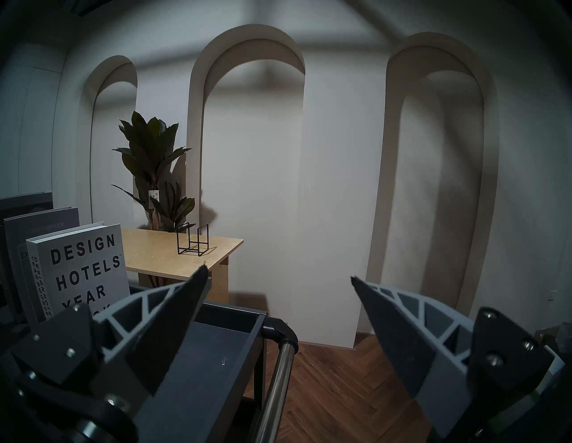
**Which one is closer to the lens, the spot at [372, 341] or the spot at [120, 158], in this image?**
the spot at [372, 341]

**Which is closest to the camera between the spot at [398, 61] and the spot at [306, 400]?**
the spot at [306, 400]

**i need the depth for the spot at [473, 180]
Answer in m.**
roughly 1.34m

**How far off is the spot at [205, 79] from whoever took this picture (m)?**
roughly 1.55m

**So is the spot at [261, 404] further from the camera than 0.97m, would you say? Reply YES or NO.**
NO

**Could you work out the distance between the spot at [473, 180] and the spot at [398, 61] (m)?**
roughly 0.98m

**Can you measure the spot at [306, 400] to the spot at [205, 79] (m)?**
roughly 2.24m

